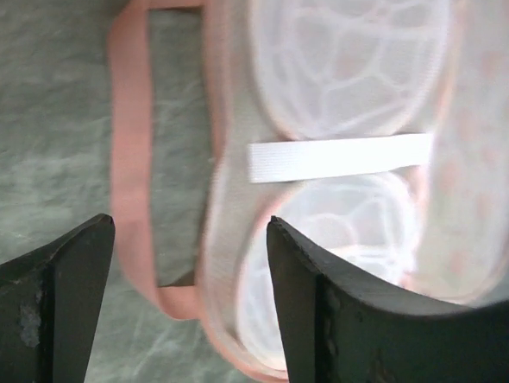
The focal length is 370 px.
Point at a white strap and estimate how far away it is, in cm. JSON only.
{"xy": [295, 160], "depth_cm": 21.3}
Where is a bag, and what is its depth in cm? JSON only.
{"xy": [386, 71], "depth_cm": 23.5}
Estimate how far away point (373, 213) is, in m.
0.266
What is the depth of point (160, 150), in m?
0.204
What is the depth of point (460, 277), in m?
0.344
